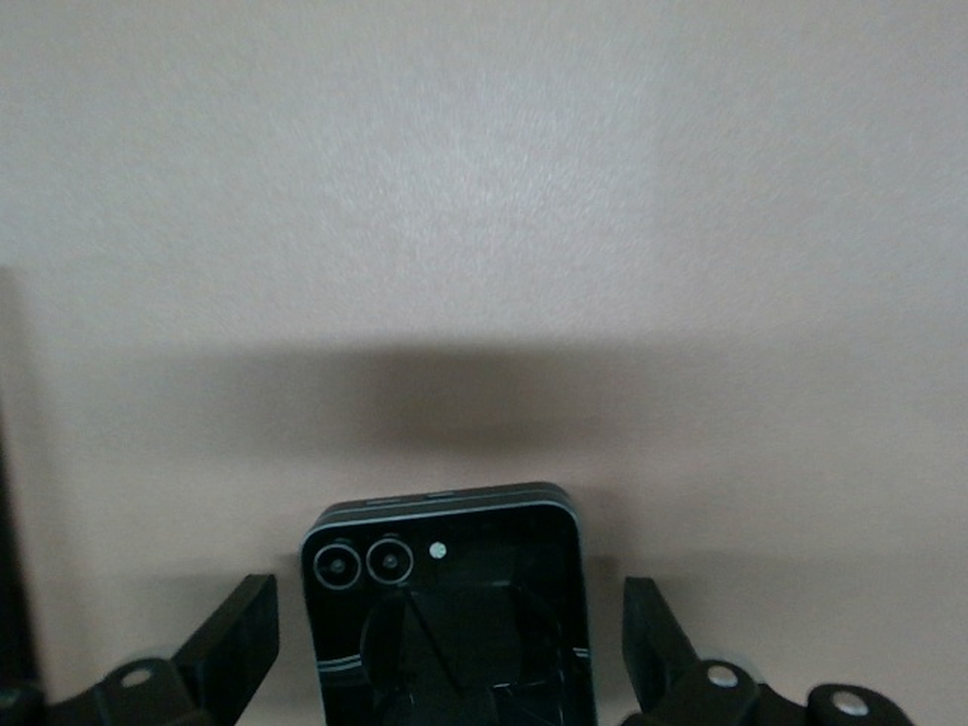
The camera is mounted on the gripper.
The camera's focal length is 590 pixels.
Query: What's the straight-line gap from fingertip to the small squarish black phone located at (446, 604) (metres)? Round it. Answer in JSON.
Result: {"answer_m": 0.02}
